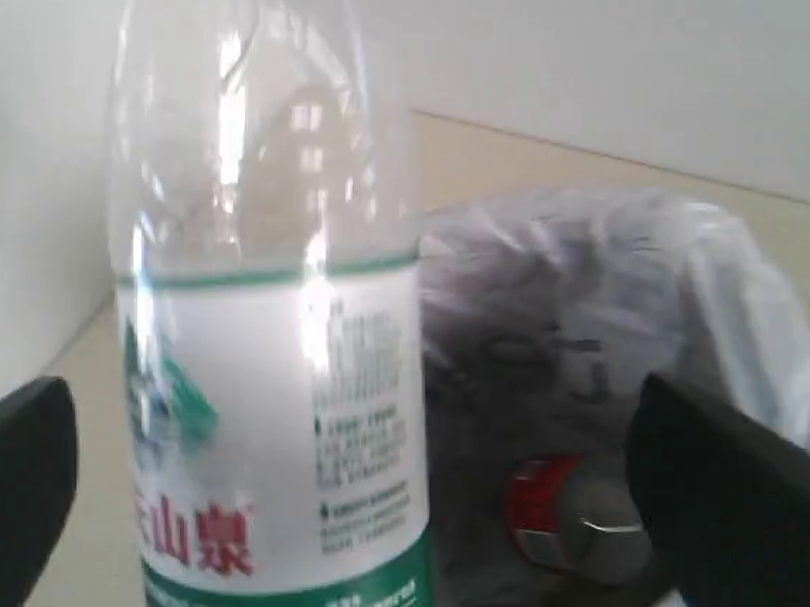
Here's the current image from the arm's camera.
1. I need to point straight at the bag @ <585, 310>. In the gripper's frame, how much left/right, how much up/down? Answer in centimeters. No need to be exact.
right: 12 cm / down: 8 cm
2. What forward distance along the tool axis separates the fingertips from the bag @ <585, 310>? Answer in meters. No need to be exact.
~0.21 m
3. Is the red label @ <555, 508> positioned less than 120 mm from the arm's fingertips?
no
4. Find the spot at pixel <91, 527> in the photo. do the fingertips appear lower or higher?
higher
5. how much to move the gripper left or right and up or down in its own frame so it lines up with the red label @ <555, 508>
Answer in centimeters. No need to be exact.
right: 10 cm / down: 16 cm
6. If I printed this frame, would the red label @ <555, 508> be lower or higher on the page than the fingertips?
lower
